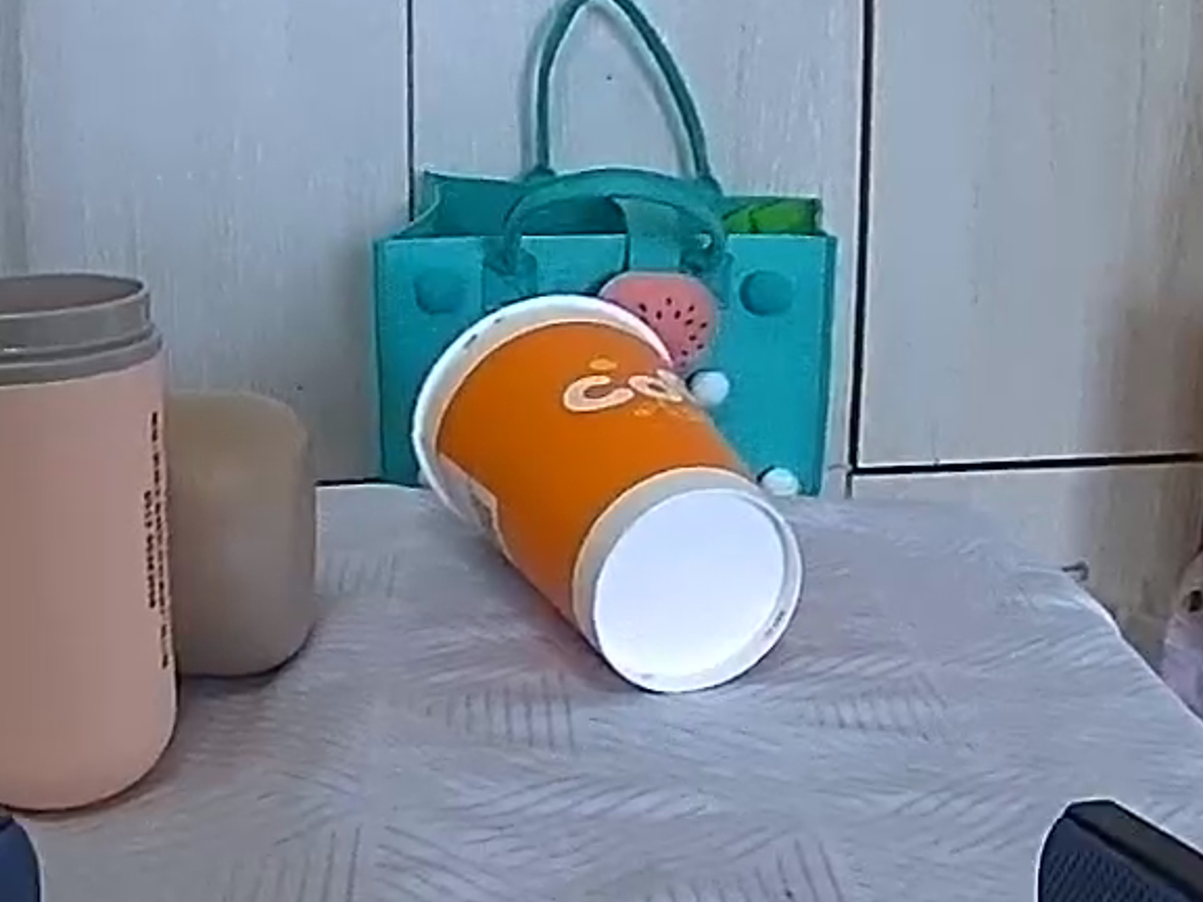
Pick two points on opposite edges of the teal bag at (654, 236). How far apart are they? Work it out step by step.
True size: about 28.0 cm
Edge pixels: (398, 230), (833, 241)
Apparent size = sqrt((833 - 398)^2 + (241 - 230)^2) = 435 px
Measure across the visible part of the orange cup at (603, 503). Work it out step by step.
True size: about 6.7 cm
Edge pixels: (529, 581), (696, 408)
Apparent size = sqrt((696 - 529)^2 + (581 - 408)^2) = 240 px
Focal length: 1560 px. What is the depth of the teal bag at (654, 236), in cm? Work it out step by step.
Distance = focal length * true size / apparent size = 1560 * 28.0 / 435 = 100.4 cm
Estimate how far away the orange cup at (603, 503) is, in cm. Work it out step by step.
Distance = focal length * true size / apparent size = 1560 * 6.7 / 240 = 43.5 cm
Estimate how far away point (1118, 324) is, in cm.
124.4
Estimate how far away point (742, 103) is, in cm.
115.5
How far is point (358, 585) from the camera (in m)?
0.47
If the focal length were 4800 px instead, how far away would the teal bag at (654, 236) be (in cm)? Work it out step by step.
Distance = focal length * true size / apparent size = 4800 * 28.0 / 435 = 309.0 cm
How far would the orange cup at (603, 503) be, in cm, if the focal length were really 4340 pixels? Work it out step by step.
Distance = focal length * true size / apparent size = 4340 * 6.7 / 240 = 121.2 cm
